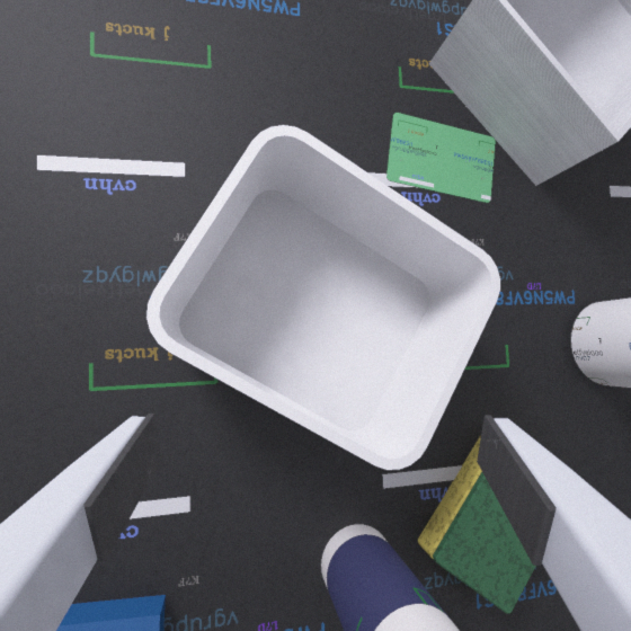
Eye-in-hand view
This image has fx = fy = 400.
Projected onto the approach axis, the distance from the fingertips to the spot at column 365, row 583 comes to 7.3 cm.
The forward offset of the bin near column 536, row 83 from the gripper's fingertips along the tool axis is 22.4 cm.
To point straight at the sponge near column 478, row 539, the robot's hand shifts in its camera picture down.
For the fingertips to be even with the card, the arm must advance 25.2 cm.
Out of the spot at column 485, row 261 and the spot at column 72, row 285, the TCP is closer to the spot at column 485, row 261.
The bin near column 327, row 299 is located 18.8 cm from the end effector's fingertips.
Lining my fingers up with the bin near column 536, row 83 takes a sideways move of 14.3 cm right.
